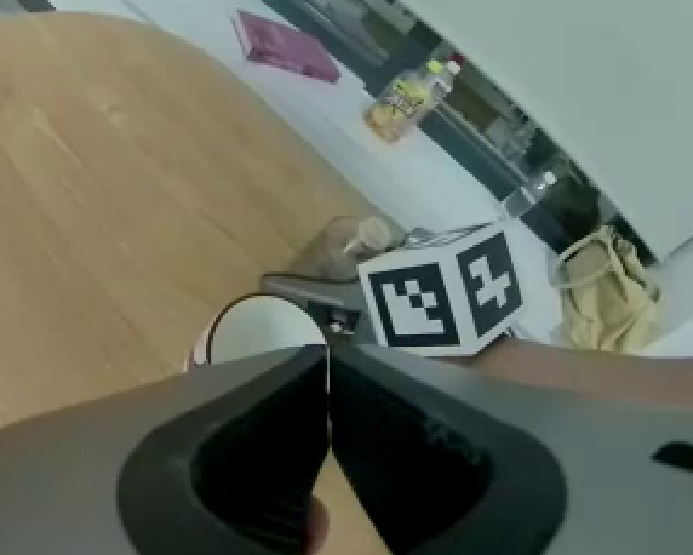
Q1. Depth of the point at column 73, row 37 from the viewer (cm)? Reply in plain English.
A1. Close to 31.0 centimetres.

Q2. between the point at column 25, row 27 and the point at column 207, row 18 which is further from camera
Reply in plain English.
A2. Probably the point at column 207, row 18.

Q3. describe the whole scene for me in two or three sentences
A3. a gripper reaches over a wooden table, with a round light-coloured cup just past its jaws. next to the cup are a clear glass container and a second gray device with a black and white marker cube on it. in the background there's a white surface with a pinkish book, some plastic bottles and a tan bag.

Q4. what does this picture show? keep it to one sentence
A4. it's a tilted view past a gripper's dark jaws at a cup on a wooden table, with a marker cube beside it and assorted items behind.

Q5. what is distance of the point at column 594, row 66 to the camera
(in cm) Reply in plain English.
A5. It's roughly 62.1 centimetres from the lens.

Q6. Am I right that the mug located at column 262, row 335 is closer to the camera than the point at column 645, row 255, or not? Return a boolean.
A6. true

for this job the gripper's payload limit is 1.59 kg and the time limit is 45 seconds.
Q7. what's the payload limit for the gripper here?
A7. the payload limit is 1.59 kg.

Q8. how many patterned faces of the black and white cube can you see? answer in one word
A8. two

